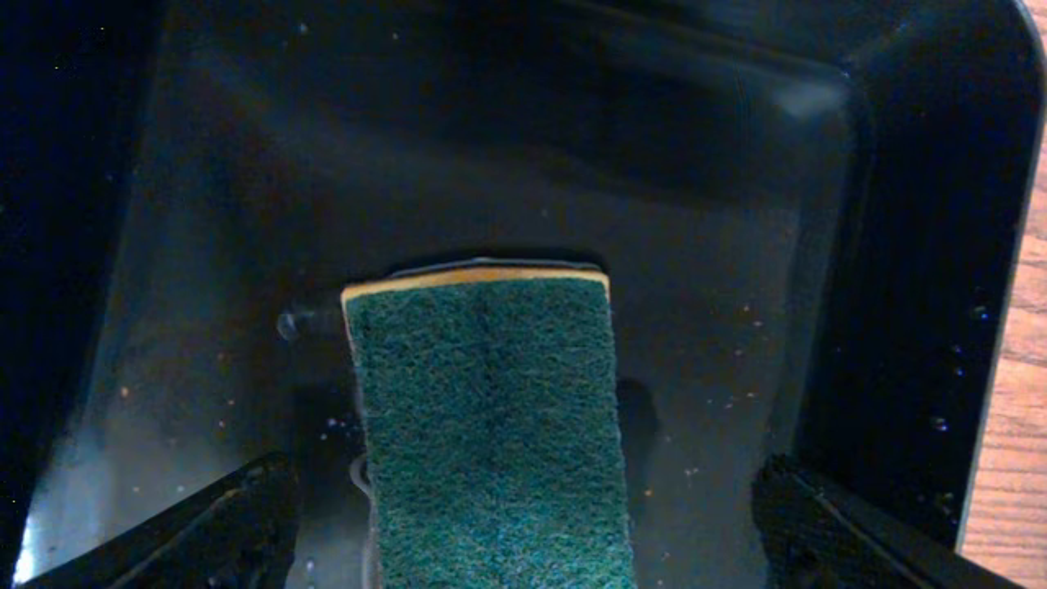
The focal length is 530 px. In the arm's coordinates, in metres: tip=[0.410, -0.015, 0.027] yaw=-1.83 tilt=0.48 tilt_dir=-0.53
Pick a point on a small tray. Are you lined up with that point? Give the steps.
Small tray: at (820, 195)
Spot straight below the gripper: (518, 468)
Offset right in the picture ~ 0.082 m
Offset up in the picture ~ 0.061 m
Picture right, in the arm's axes = (cos(yaw), sin(yaw)) = (cos(-1.83), sin(-1.83)) = (-0.256, -0.967)
Picture up, in the arm's axes = (-sin(yaw), cos(yaw)) = (0.967, -0.256)
Move = offset right * picture right + offset up * picture up = 0.082 * (-0.256, -0.967) + 0.061 * (0.967, -0.256) = (0.038, -0.095) m
New position = tip + move = (0.410, -0.015) + (0.038, -0.095) = (0.448, -0.110) m
Length of the move = sqrt(0.038**2 + (-0.095)**2) = 0.102 m
Lined up (within 0.02 m)? 0.102 >= 0.02, so no
